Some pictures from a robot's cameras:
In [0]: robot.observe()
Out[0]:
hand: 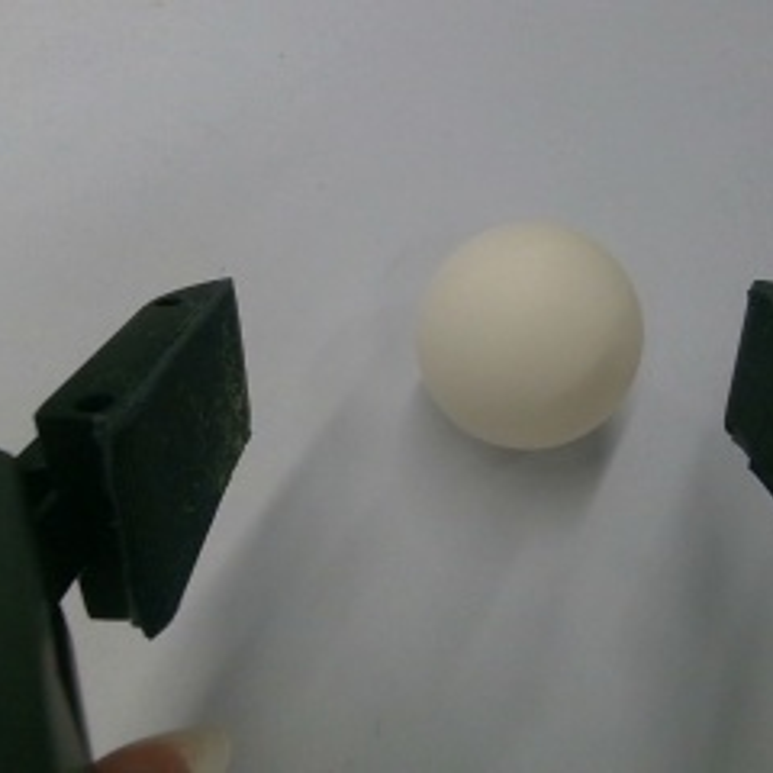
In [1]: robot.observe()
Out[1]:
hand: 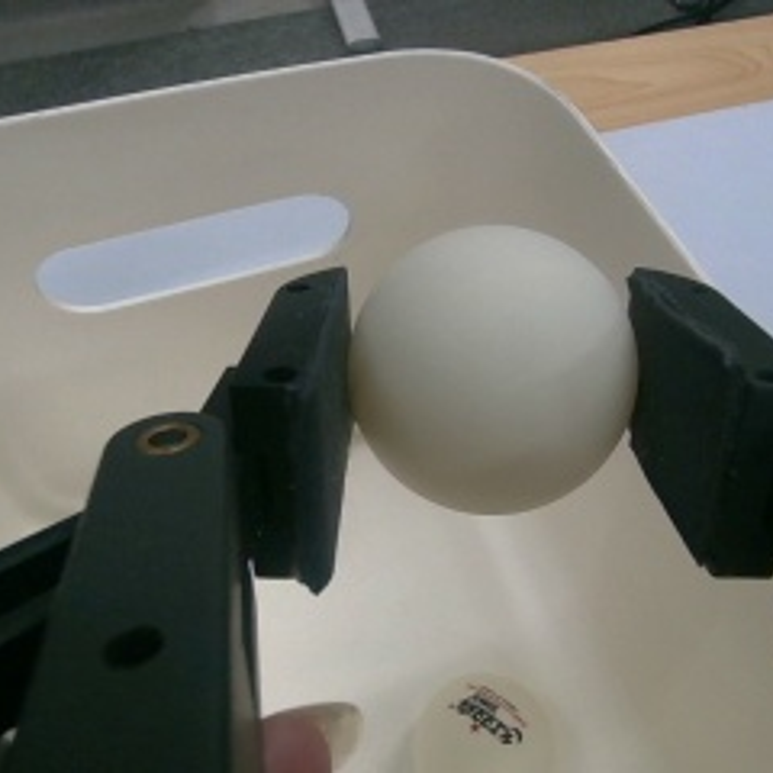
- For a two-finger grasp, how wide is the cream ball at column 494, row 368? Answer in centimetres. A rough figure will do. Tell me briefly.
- About 4 centimeters.
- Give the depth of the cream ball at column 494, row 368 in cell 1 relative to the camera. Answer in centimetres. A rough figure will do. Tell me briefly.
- Approximately 10 centimeters.
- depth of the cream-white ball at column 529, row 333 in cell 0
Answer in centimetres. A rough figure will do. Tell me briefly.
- That's 11 centimeters.
